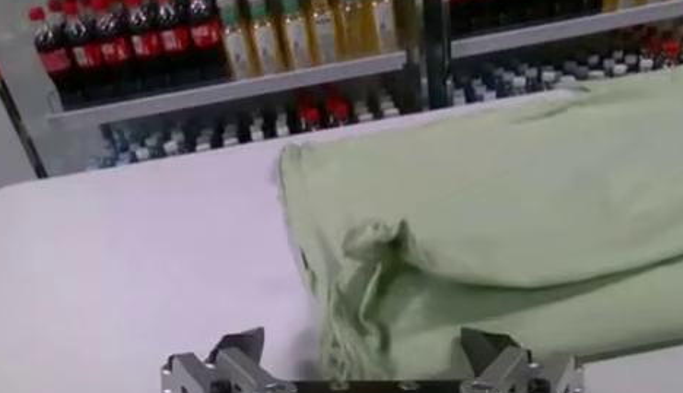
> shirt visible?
Yes.
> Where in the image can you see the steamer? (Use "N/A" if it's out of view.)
N/A
